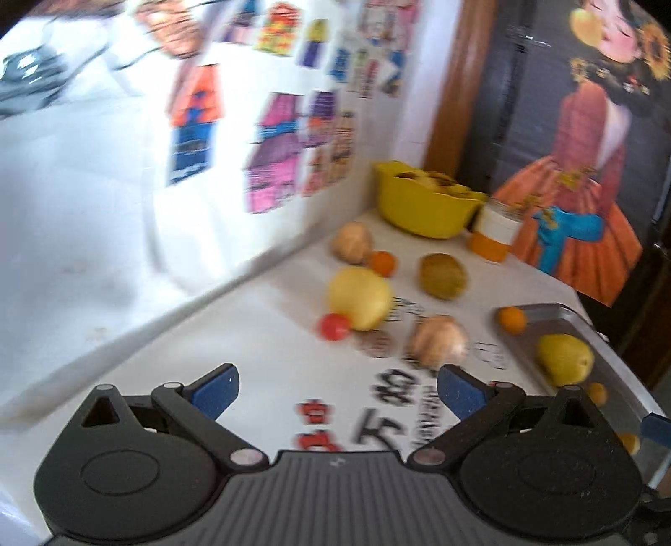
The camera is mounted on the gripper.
### Estimate the camera's range to pixel (x=547, y=244). Give it in cm. Digits only.
77.6

### Checking: how far is pixel (x=144, y=217) from my camera right now? Give it in cm. Digits only.
16.2

### Between pixel (x=547, y=244) and pixel (x=174, y=339), what's the distance? Give it in cm. Digits only.
95.9

### which of pixel (x=174, y=339) and pixel (x=321, y=215) does the camera see from farther away
pixel (x=321, y=215)

### Check whether the distance from the camera to pixel (x=171, y=406) exceeds 3.1 cm. Answer yes or no.
Yes

### How far is pixel (x=225, y=201) from me, looking through this camera? Give it in cm. Digits only.
22.2

### Depth estimate for pixel (x=165, y=258), please. Give it in cm. Digits only.
19.2

